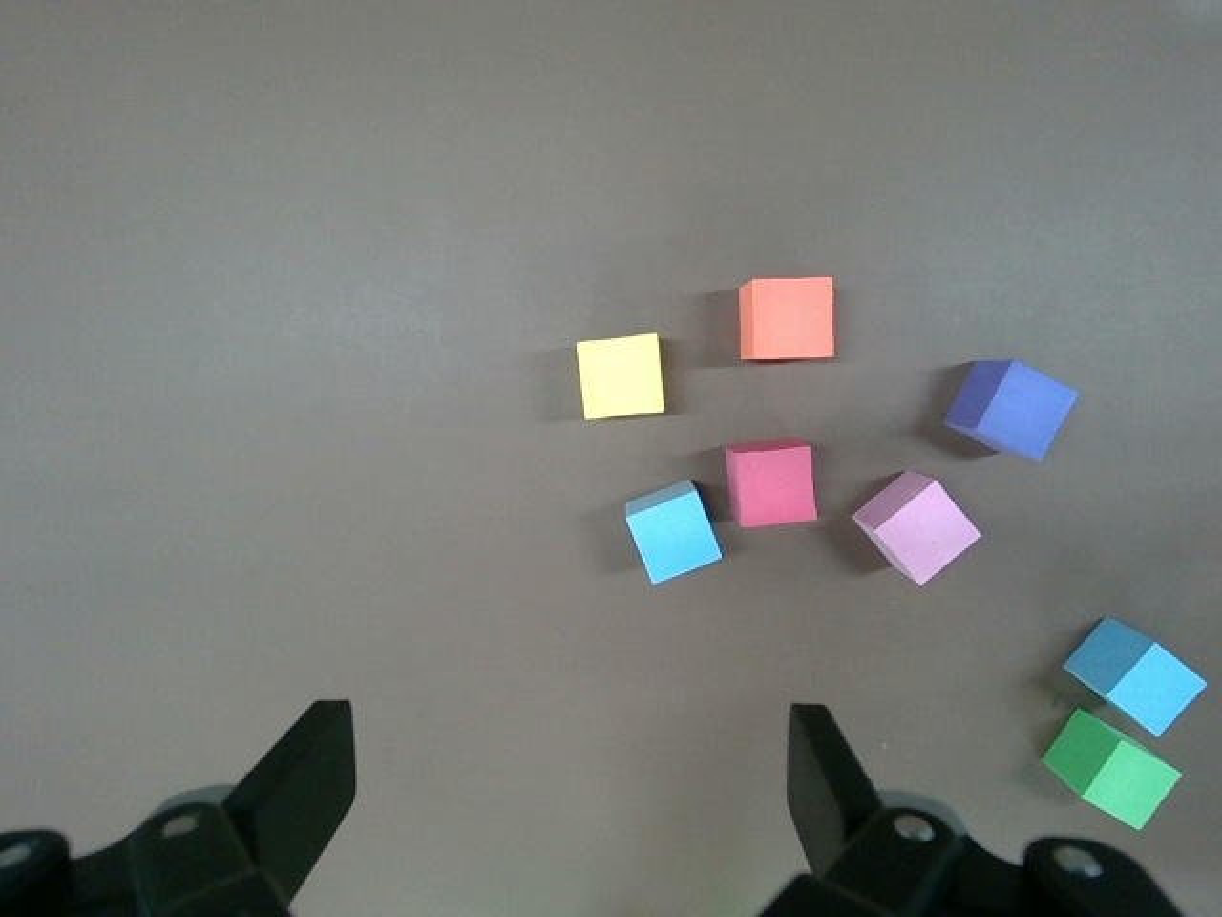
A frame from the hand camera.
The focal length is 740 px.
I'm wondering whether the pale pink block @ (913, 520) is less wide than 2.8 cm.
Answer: No
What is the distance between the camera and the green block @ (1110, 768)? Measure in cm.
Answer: 61.4 cm
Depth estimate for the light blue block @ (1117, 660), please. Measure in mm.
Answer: 620 mm
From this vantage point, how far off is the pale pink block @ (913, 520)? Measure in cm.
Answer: 58.5 cm
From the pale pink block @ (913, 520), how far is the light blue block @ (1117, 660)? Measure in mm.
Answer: 227 mm
